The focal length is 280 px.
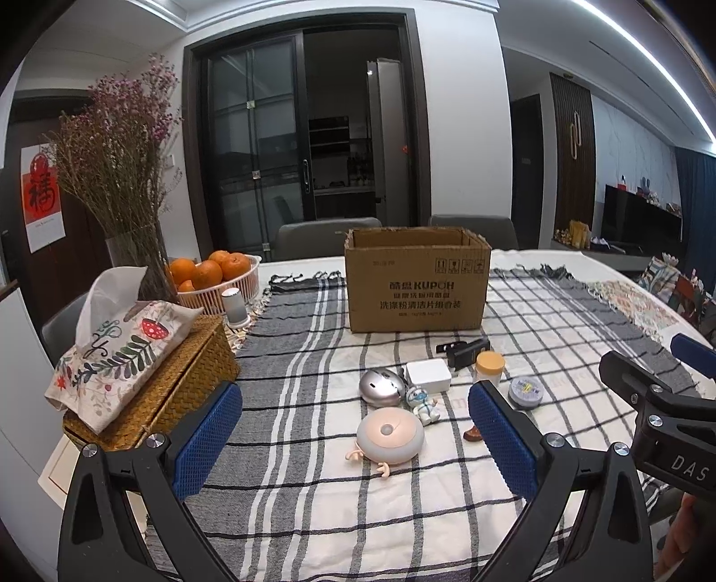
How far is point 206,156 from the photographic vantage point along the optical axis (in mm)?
1480

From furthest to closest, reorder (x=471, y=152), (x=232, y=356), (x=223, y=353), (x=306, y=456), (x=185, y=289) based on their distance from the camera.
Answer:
(x=471, y=152) > (x=185, y=289) > (x=232, y=356) > (x=223, y=353) > (x=306, y=456)

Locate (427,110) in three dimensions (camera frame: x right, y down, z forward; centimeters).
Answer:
(43.3, -115.3, 130.4)

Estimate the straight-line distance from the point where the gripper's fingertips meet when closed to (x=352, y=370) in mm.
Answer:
266

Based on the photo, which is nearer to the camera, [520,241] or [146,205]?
[146,205]

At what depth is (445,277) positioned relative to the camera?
1.336ft

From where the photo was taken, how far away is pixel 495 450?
0.259ft

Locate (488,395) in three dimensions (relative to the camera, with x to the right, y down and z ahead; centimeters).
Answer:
(5.1, 3.5, 9.2)

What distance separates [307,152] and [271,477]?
1711 millimetres

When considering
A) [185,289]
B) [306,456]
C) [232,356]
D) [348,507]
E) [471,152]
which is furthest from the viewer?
[471,152]

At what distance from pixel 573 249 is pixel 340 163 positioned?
3097 mm

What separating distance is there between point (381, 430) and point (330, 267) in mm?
601

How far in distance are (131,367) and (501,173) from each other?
6.410 ft

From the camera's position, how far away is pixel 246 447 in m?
0.27

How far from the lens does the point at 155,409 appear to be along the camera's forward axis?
0.659 feet

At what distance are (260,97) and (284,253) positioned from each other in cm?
129.0

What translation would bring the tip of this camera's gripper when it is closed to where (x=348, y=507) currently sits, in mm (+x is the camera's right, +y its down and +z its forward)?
(-6, 155, 76)

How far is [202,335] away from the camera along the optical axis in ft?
1.04

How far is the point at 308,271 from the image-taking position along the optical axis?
775mm

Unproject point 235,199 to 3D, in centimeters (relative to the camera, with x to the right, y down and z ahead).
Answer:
(-80.7, -70.9, 164.3)

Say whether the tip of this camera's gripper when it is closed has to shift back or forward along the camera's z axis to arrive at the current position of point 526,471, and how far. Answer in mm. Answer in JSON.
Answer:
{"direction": "back", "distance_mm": 73}

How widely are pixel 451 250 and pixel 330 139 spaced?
3.52 metres

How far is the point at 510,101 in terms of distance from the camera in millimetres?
2503

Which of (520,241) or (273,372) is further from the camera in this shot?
(520,241)

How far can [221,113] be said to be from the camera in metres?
1.35

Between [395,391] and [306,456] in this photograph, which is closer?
[306,456]

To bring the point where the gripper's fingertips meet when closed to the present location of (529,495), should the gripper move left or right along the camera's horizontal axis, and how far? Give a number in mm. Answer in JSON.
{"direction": "right", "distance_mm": 50}
